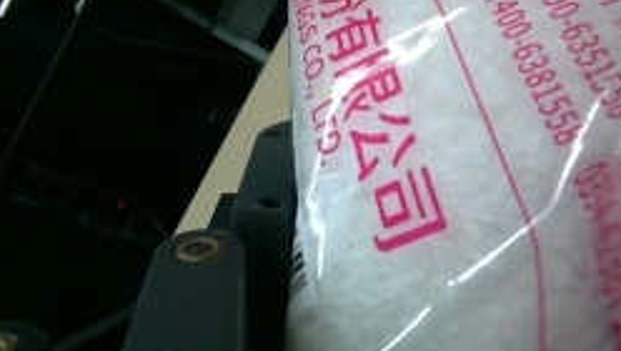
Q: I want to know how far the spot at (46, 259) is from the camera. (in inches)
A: Estimated at 53.0 in.
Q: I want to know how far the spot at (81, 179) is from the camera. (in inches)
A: Estimated at 72.5 in.
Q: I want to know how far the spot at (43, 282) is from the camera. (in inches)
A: Estimated at 53.1 in.
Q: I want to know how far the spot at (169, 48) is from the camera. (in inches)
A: Estimated at 63.4 in.
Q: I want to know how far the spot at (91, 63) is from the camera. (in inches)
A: Estimated at 61.6 in.
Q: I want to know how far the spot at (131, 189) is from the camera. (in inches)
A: Estimated at 75.3 in.
